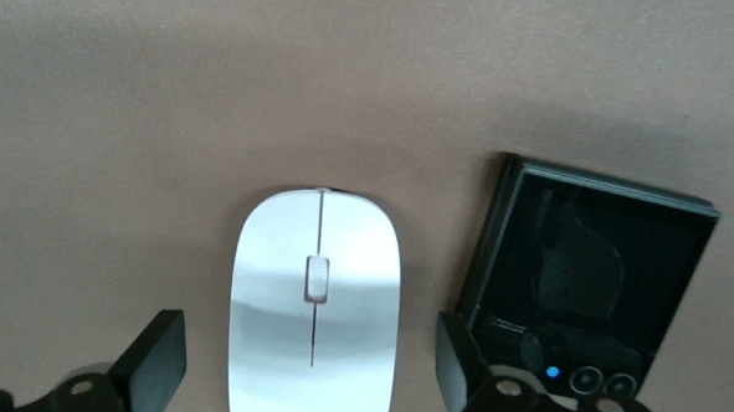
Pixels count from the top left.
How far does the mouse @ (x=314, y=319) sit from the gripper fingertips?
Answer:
1.6 cm
